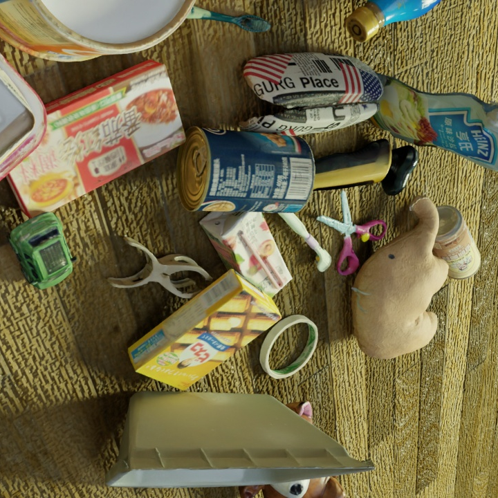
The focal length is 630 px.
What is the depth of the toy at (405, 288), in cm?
82.9
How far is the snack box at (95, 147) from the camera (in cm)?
52.1
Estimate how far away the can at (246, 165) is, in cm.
58.7
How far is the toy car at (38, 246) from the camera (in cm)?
52.0
